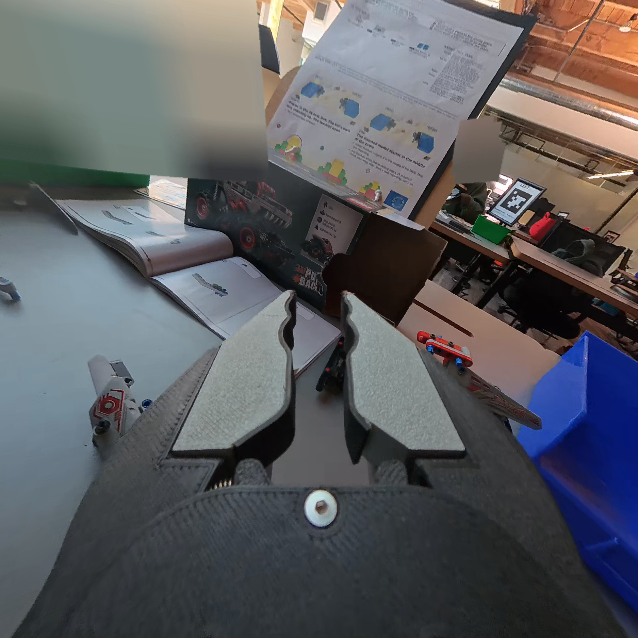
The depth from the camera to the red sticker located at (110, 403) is 16.7 cm.
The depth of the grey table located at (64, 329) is 22.0 cm.
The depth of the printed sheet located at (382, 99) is 44.0 cm.
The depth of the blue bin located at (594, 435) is 37.4 cm.
